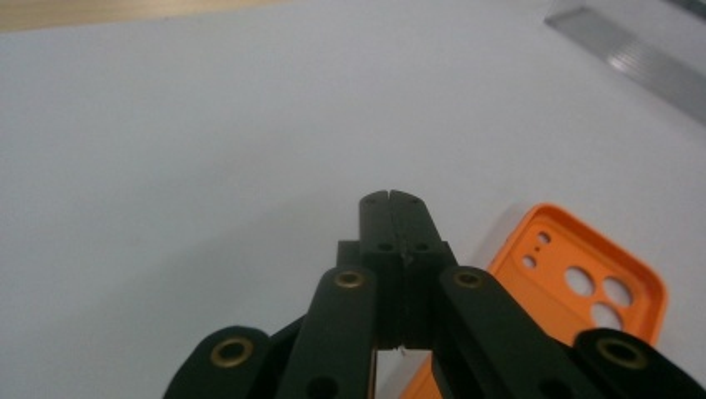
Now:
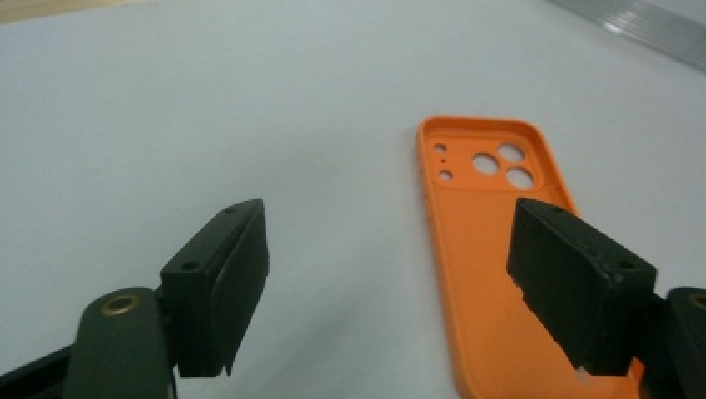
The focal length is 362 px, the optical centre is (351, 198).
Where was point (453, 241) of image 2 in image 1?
hidden
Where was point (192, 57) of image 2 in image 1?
[243, 93]
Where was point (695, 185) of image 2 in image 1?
out of view
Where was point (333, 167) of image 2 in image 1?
hidden
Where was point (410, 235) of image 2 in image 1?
hidden
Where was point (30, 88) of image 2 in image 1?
[62, 118]
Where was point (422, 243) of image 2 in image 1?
hidden
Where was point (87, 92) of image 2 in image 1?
[126, 128]
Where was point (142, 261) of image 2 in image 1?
hidden
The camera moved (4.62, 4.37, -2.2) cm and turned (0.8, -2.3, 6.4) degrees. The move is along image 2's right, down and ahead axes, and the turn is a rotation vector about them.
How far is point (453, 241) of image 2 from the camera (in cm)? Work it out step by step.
In image 1: hidden, so can't triangulate
Depth by eye ≈ 17.3 cm
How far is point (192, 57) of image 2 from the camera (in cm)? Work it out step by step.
In image 1: (243, 93)
Lens distortion: small
Corrected for the turn = (243, 93) rotated by (-0.8, 2.3, -6.4) degrees = (248, 111)
Parallax in x = 248 - 192 = 56 px
Pixels from centre = 248 - 351 = -103 px
Depth = (focal length · move right - pixels from centre · move ahead) / parallax = (362 · 4.62 - (-103) · (-2.2)) / 56 = (1672.44 - 226.6) / 56 = 1445.84 / 56 = 25.8 cm
